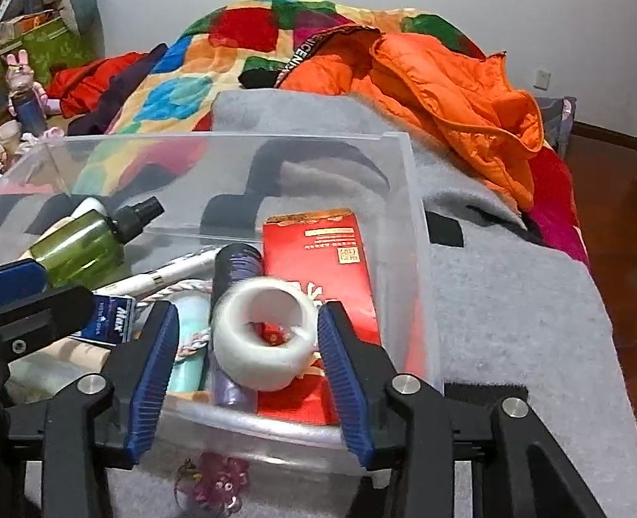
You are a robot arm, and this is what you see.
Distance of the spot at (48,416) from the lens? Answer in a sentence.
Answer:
I'd estimate 0.058m.
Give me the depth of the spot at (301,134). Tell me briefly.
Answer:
0.205m.
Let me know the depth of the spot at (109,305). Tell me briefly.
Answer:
Around 0.182m.
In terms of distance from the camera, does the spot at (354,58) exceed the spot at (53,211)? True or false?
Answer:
true
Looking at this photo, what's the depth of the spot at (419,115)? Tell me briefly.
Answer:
0.409m or so.
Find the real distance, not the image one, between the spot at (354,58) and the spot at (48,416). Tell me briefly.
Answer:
Around 0.529m, point to point.
